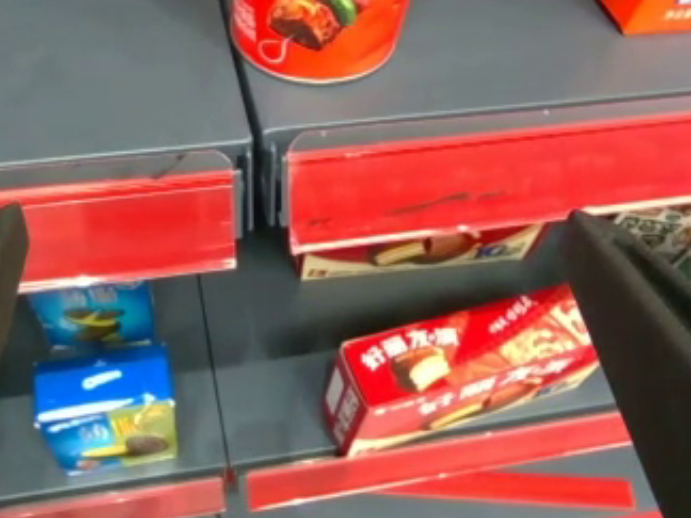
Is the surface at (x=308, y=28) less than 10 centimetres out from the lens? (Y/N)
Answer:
N
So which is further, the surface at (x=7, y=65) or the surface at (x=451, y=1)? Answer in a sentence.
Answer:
The farther one is the surface at (x=451, y=1).
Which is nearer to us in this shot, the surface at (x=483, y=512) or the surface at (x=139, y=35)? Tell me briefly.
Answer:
The surface at (x=139, y=35).
